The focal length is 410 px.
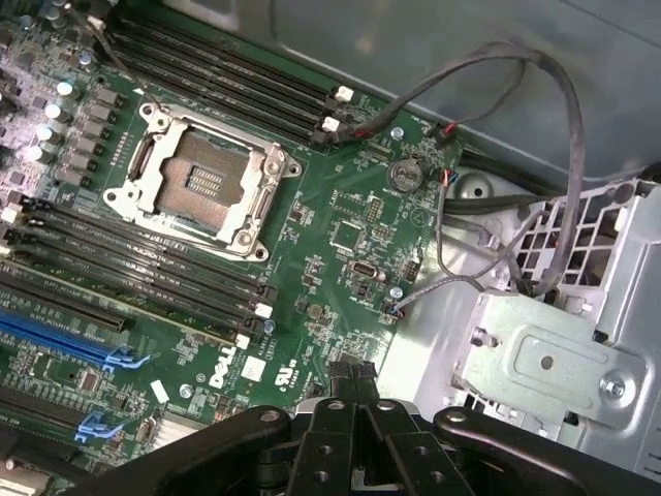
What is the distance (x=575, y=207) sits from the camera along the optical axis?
182mm

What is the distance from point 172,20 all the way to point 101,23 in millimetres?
41

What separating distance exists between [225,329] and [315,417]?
14.7 centimetres

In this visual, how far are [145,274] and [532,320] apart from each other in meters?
0.210

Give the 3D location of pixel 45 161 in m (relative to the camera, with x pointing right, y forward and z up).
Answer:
(-0.166, 0.235, 0.053)

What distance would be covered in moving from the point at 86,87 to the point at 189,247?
0.113m

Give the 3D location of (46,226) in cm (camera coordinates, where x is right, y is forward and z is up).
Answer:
(-16.2, 23.1, 1.5)

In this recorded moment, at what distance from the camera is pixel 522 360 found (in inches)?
7.11

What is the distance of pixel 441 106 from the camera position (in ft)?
0.807

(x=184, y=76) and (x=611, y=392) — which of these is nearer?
(x=611, y=392)

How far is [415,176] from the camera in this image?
0.837 feet

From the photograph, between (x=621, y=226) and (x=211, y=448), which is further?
(x=621, y=226)

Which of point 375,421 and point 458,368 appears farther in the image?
point 458,368

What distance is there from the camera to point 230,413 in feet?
0.806

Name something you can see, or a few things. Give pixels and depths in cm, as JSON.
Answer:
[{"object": "processor socket", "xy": [201, 181], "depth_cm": 24.5}, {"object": "metal drive cage", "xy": [547, 352], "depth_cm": 18.2}]

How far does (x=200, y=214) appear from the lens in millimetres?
243

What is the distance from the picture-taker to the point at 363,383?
0.440ft

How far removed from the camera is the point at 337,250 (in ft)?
0.835
